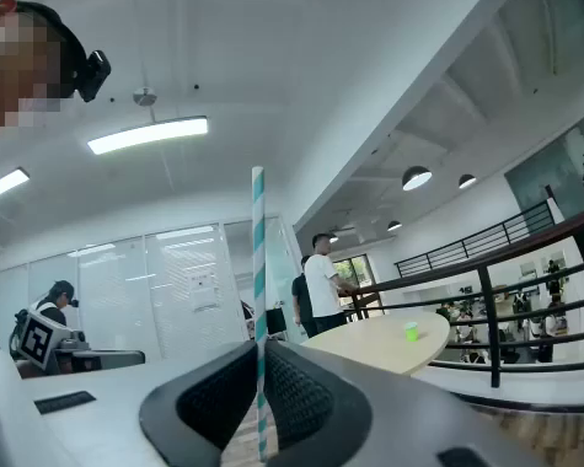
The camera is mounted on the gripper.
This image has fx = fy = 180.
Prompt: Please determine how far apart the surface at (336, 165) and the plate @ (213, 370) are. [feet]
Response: no plate in this image

Prompt: Is the cup nearer to the camera than the surface at (143, 214), or the other way round?
Response: cup

